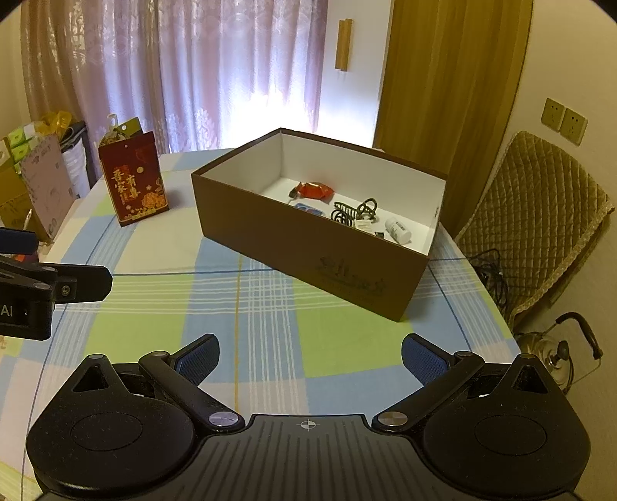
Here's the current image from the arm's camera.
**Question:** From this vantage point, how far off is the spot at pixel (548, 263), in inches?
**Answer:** Roughly 23.2 in

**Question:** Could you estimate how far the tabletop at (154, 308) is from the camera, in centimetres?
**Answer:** Roughly 35.5 cm

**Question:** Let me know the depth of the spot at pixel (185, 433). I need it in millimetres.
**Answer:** Roughly 49 mm

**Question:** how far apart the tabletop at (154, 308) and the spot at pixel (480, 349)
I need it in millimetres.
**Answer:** Roughly 449 mm

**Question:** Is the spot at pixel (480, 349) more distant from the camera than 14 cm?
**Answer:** Yes

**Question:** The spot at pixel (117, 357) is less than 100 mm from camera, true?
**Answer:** No

